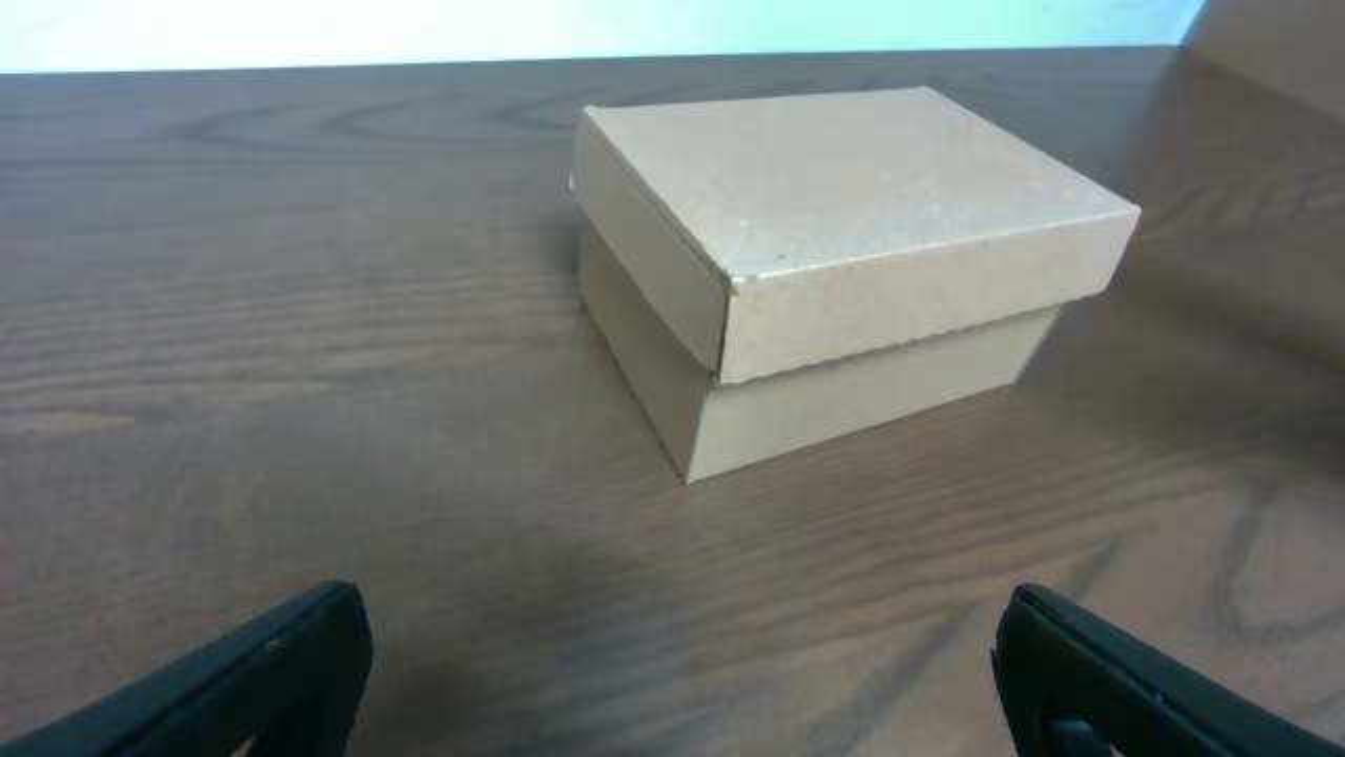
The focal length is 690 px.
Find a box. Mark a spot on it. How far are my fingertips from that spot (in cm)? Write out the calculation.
Where the fingertips would meet: at (670, 621), depth ≈ 9.5 cm
Box: at (843, 244), depth ≈ 22.7 cm
Ahead = object depth − fingertip depth = 22.7 − 9.5 = 13.2 cm
Right of the fingertips ≈ 5.6 cm
Down from the fingertips ≈ -7.8 cm
Total distance = √(ahead² + right² + down²) = √(13.2² + 5.6² + (-7.8)²) = 16.3 cm
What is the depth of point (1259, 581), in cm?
28.2
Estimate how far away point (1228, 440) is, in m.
0.342
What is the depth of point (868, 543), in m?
0.271
